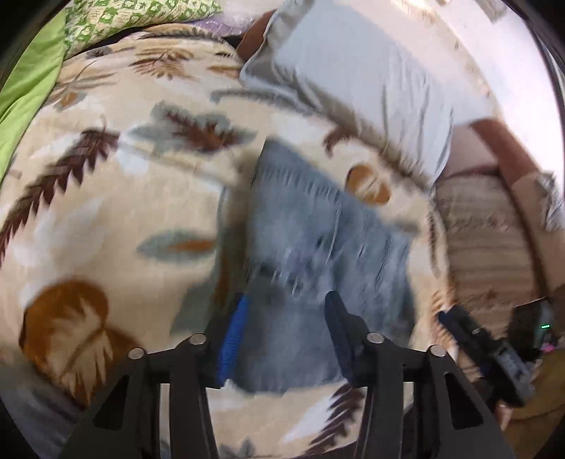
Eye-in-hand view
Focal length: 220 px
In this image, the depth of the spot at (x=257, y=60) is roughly 33.9cm.
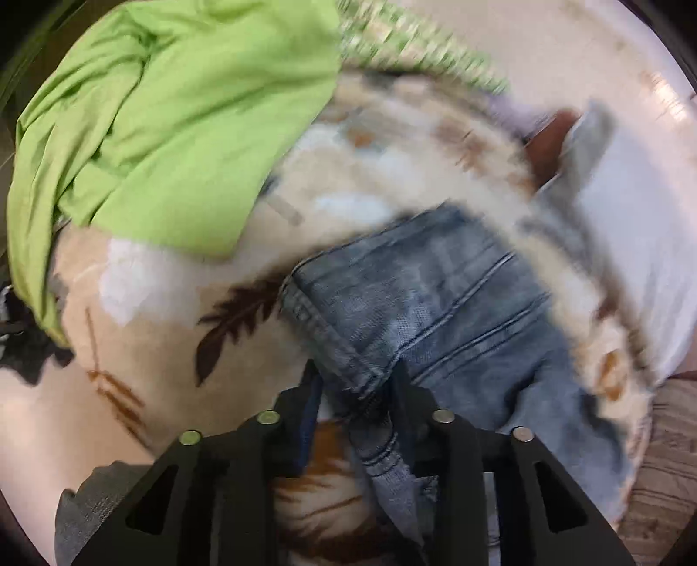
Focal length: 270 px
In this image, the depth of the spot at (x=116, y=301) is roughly 15.1cm.
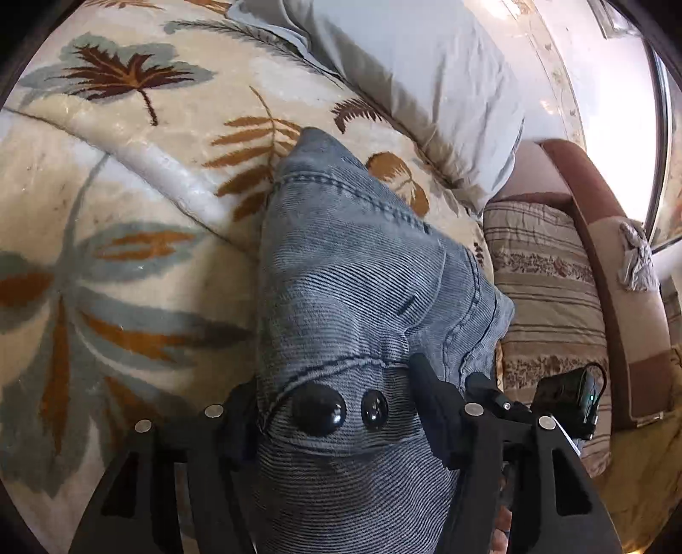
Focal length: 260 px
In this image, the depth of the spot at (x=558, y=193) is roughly 58.7cm.
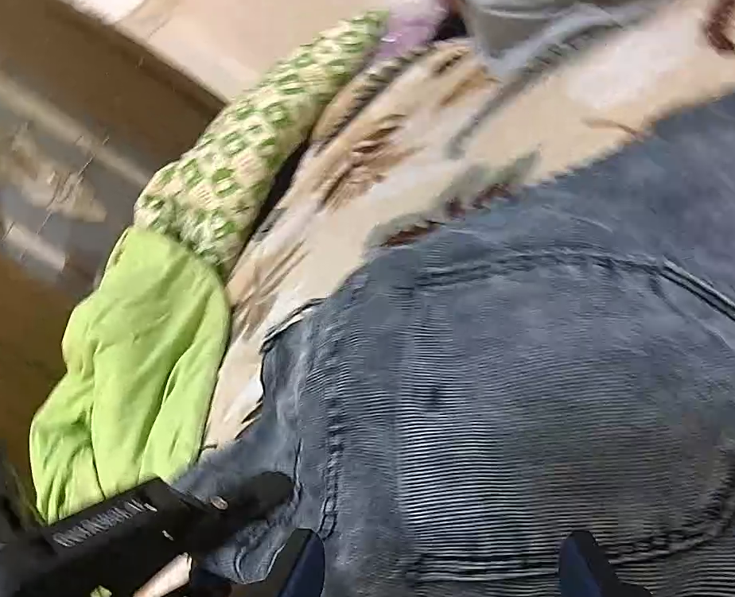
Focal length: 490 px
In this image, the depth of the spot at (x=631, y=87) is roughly 26.9cm.
